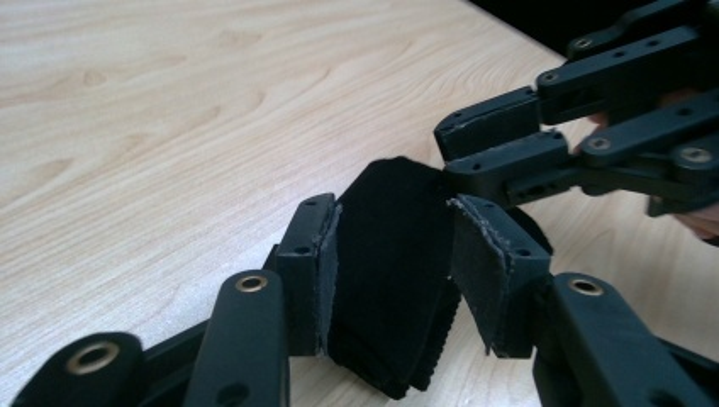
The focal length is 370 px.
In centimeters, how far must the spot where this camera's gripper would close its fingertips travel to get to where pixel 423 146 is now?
15.3

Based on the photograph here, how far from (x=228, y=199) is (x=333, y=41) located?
194mm

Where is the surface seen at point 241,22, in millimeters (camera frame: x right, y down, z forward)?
(-97, -149, 300)

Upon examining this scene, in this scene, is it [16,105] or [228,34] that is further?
[228,34]

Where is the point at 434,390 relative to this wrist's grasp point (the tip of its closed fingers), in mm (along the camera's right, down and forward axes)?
(22, 71, 41)

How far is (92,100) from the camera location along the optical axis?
0.21 metres

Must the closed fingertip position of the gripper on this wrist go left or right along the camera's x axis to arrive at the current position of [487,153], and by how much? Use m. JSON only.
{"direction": "right", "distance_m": 0.034}

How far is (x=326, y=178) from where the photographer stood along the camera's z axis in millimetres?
214

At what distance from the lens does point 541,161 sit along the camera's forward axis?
118mm

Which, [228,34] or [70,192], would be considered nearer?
[70,192]

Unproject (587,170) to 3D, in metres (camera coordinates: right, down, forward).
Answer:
(0.070, -0.010, 0.113)

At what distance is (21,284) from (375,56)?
278 mm

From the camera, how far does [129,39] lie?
0.25 meters

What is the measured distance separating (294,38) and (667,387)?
0.32m

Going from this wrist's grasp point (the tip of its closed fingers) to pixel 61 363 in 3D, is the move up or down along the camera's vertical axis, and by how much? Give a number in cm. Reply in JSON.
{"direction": "down", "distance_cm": 1.6}

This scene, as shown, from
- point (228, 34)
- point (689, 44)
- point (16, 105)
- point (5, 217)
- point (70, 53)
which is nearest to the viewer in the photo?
point (689, 44)

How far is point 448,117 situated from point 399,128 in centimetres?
11.4

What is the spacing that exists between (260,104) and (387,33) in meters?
0.17

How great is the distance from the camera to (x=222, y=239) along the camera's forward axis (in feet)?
0.57

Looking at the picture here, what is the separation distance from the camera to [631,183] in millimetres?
108

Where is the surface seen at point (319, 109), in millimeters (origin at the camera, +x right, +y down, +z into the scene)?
(-28, -65, 253)

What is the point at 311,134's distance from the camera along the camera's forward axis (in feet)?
0.77

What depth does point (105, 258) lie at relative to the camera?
0.15 meters

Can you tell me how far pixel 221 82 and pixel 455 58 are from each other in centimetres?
22.3

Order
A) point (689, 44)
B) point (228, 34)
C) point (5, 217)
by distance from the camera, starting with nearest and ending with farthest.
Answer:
point (689, 44), point (5, 217), point (228, 34)

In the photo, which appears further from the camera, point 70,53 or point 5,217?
point 70,53

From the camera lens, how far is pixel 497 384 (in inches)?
6.39
